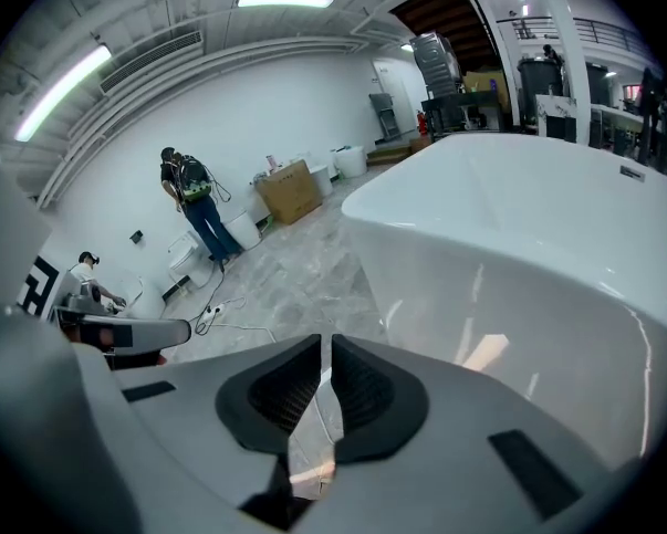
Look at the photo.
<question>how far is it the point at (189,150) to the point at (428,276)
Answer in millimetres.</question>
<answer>2886 millimetres</answer>
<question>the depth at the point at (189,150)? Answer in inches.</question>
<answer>59 inches</answer>
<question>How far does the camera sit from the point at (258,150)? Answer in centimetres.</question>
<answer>202 centimetres</answer>
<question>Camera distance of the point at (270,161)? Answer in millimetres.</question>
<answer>1955 millimetres</answer>
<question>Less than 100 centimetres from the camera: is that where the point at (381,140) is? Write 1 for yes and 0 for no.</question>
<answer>0</answer>
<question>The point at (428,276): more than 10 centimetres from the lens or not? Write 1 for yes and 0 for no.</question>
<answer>1</answer>
